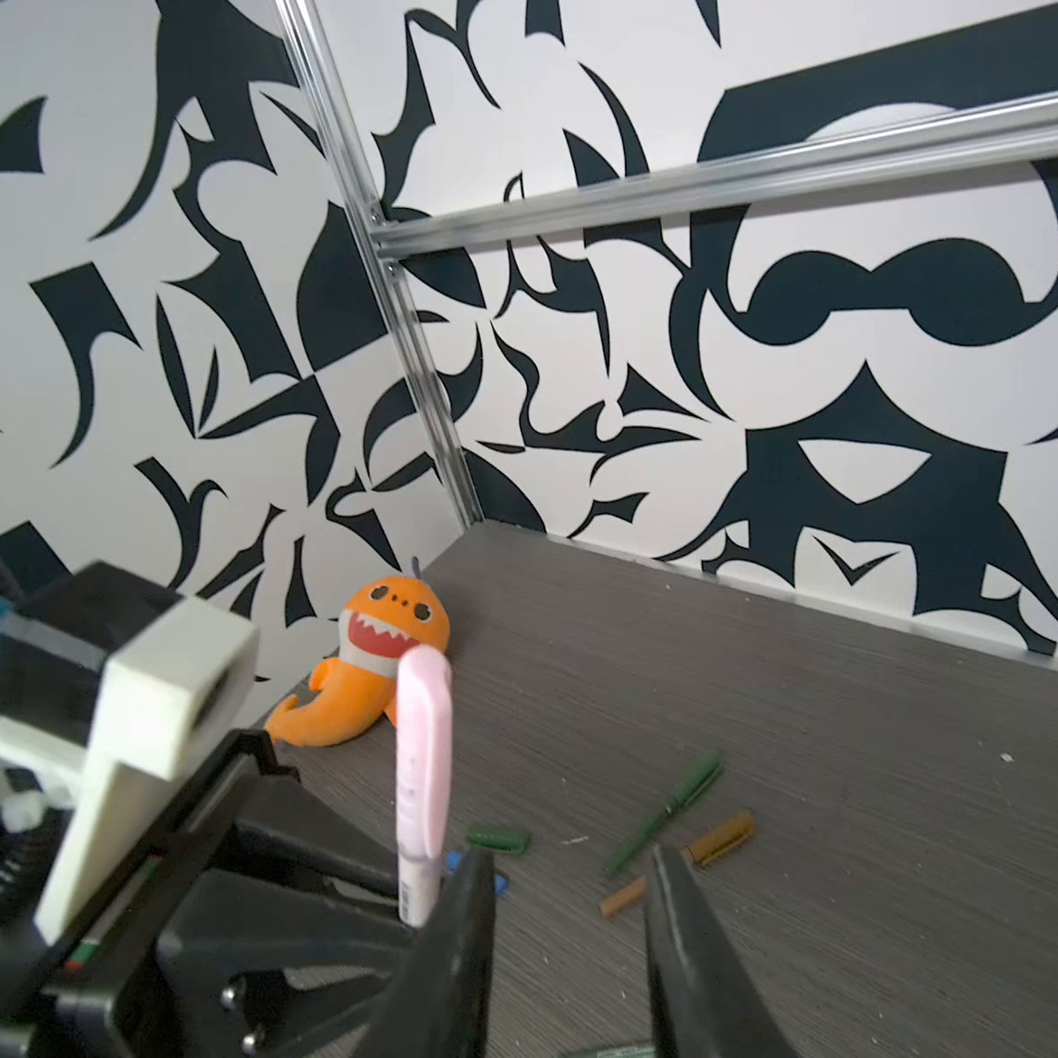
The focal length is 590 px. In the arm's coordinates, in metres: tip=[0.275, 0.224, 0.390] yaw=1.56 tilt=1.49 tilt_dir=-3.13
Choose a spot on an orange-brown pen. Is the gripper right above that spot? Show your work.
Orange-brown pen: pixel (731, 835)
Going straight down, the gripper lands: below the picture
Gap right in the picture ≈ 0.046 m
Gap up in the picture ≈ 0.227 m
Picture right, in the arm's axes = (cos(yaw), sin(yaw)) = (cos(1.56), sin(1.56)) = (0.011, 1.000)
Picture up, in the arm's axes = (-sin(yaw), cos(yaw)) = (-1.000, 0.011)
Move = gap right · picture right + gap up · picture up = 0.046 · (0.011, 1.000) + 0.227 · (-1.000, 0.011) = (-0.226, 0.048) m
Target = tip + move = (0.275, 0.224) + (-0.226, 0.048) = (0.049, 0.272) m
Length of the move = √((-0.226)² + 0.048²) = 0.231 m
Lined up (within 0.02 m)? 0.231 ≥ 0.02, so no
